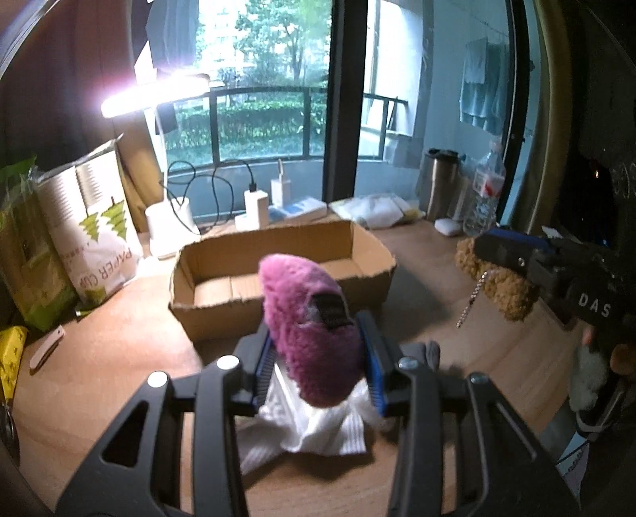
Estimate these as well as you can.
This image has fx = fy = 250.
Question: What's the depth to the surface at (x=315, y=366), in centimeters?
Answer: It's roughly 8.3 centimeters from the lens.

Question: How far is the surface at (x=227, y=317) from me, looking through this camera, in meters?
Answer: Approximately 0.233 meters.

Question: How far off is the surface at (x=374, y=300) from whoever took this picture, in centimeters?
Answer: It's about 30.2 centimeters away.

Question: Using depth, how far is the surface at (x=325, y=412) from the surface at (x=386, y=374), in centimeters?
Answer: 13.4 centimeters or so.

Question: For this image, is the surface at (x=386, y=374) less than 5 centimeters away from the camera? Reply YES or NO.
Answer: NO

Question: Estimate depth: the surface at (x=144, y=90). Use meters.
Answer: 0.192 meters from the camera.

